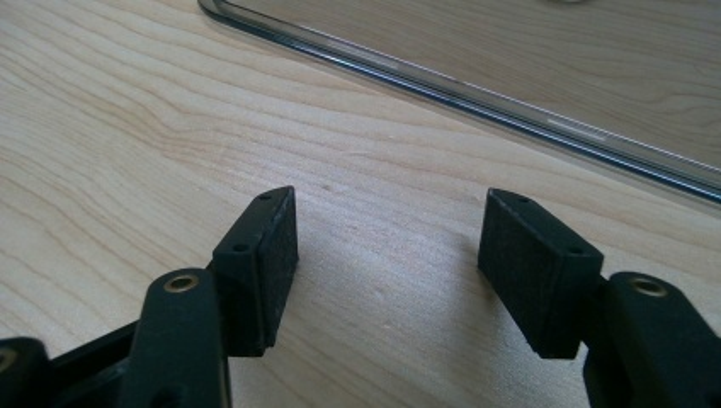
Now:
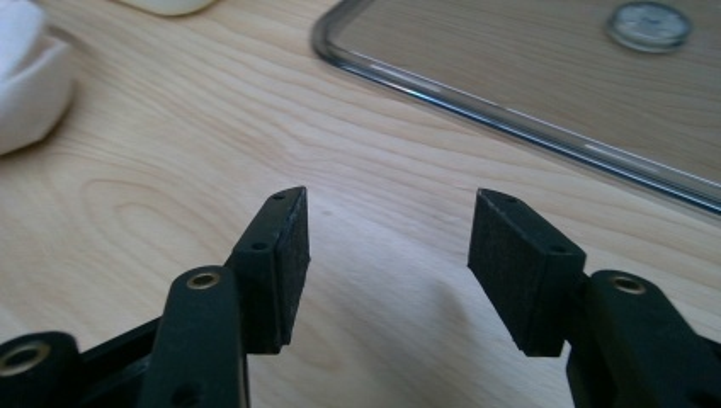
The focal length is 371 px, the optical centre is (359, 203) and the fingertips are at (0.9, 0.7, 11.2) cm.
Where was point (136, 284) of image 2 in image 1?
out of view
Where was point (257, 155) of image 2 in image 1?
[125, 127]
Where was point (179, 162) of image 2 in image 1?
[29, 139]
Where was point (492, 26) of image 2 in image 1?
out of view
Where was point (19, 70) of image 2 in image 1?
out of view
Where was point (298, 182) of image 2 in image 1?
[171, 156]
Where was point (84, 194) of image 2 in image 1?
out of view
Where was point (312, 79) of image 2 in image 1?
[197, 38]
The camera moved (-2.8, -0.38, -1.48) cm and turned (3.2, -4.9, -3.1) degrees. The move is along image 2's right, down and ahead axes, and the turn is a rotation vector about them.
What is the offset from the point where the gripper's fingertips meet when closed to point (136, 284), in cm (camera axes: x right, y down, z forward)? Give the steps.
Same point in image 1: out of view, so can't triangulate
Depth ~ 12.4 cm
Right of the camera = (x - centre x) * depth / focal length = (136 - 359) * 12.4 / 371 = -7.5 cm
Down from the camera = (y - centre y) * depth / focal length = (284 - 203) * 12.4 / 371 = 2.7 cm
From the fingertips = (right, down, depth) - fingertips = (-7.5, 2.7, 12.4) - (0.9, 0.7, 11.2) = (-8.4, 2.0, 1.2) cm
Would the fingertips close on that exact spot? no
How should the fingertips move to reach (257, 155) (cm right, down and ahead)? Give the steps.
Same point in image 1: (125, 127)
Lens distortion: small
Without the rotation = (125, 127) rotated by (-3.2, 4.9, 3.1) degrees = (173, 140)
Parallax in x = 173 - 257 = -84 px
Pixels from centre = 173 - 359 = -186 px
Depth = (focal length * move right - pixels from centre * move ahead) / parallax = (371 * (-2.8) - (-186) * (-1.48)) / (-84) = (-1038.8 - 275.28) / (-84) = -1314.08 / (-84) = 15.6 cm
Right of the camera = (x - centre x) * depth / focal length = (257 - 359) * 15.6 / 371 = -4.3 cm
Down from the camera = (y - centre y) * depth / focal length = (155 - 203) * 15.6 / 371 = -2.0 cm
From the fingertips = (right, down, depth) - fingertips = (-4.3, -2.0, 15.6) - (0.9, 0.7, 11.2) = (-5.2, -2.7, 4.4) cm
Would the fingertips close on that exact spot? no
